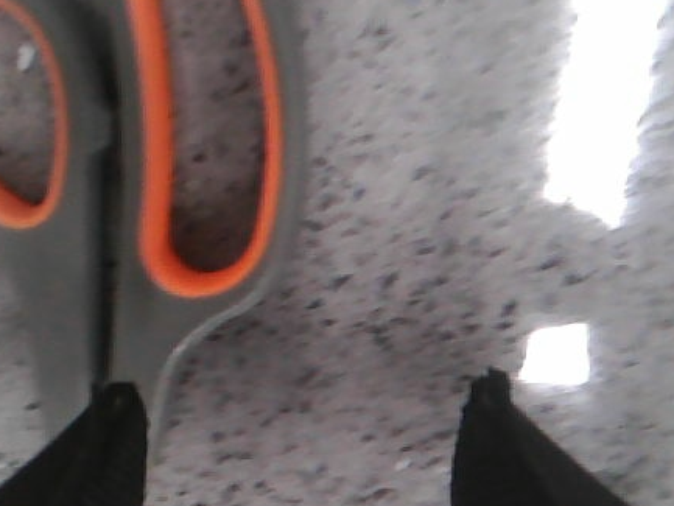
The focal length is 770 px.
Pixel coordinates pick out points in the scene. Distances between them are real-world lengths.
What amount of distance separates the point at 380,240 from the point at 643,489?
7.0 centimetres

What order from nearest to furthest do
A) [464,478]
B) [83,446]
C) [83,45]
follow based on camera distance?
[83,446]
[464,478]
[83,45]

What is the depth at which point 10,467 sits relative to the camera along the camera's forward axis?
163mm

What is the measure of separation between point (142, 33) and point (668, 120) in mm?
93

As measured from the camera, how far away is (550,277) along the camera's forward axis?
0.14 m

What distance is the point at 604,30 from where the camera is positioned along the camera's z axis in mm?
133

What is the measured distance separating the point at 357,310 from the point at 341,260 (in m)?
0.01

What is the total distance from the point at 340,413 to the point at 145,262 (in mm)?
49

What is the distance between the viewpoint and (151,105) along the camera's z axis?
13.5 cm

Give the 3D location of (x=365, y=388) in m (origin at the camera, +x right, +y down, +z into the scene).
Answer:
(0.005, 0.027, 0.152)

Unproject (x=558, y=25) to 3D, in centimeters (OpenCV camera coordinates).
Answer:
(3.8, -3.9, 13.3)

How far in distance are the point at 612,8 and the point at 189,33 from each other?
74mm

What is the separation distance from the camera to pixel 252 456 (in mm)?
158

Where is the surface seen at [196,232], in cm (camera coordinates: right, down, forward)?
(-2.7, -0.4, 14.8)

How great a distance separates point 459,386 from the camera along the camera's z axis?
0.15 meters

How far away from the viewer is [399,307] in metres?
0.15

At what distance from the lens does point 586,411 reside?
150 millimetres

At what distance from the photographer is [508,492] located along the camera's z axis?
0.10 metres

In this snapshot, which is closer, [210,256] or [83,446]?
[83,446]

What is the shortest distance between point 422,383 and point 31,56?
0.10 m

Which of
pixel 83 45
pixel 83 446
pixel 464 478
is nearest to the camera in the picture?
pixel 83 446

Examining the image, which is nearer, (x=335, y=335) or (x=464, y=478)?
(x=464, y=478)
